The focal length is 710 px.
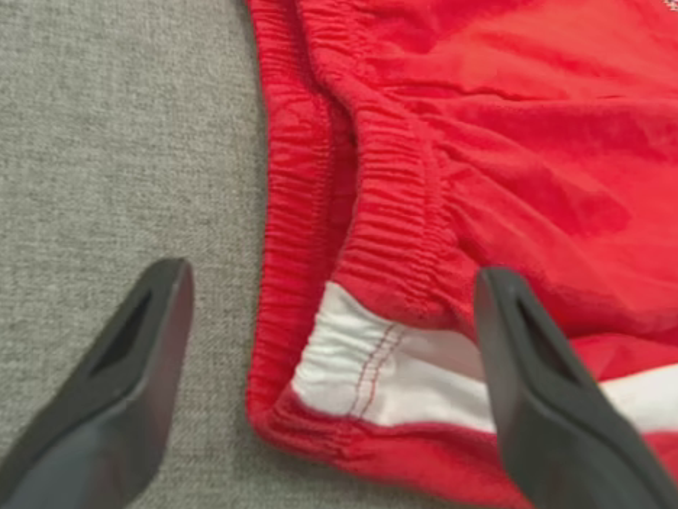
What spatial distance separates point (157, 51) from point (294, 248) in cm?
7.2

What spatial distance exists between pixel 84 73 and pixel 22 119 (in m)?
0.023

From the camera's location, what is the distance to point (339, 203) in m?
0.171

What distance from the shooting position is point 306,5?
197 mm

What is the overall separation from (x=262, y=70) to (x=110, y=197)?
2.33 inches

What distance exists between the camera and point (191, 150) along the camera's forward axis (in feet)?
0.575

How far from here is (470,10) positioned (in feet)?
0.801

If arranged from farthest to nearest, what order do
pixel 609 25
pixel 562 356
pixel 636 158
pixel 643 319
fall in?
pixel 609 25, pixel 636 158, pixel 643 319, pixel 562 356

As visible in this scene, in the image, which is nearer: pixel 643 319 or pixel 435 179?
pixel 435 179

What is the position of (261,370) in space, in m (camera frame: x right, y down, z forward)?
(-0.016, 0.024, 0.147)

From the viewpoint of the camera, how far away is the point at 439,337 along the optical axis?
143 millimetres

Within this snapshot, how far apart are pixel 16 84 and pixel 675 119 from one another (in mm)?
204

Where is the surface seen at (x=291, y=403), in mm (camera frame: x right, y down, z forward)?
(-8, 27, 128)

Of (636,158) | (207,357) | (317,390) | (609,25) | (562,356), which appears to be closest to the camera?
(562,356)

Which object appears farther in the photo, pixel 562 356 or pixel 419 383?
pixel 419 383

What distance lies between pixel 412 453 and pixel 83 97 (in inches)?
4.50

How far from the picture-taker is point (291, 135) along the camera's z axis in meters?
0.173

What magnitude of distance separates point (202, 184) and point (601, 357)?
10.1cm

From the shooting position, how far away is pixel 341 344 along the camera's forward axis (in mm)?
128

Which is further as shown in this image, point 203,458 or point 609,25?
point 609,25

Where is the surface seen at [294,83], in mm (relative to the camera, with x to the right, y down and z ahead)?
(-12, -46, 189)

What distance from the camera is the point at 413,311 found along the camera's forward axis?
129 millimetres

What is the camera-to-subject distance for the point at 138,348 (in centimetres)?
8.5
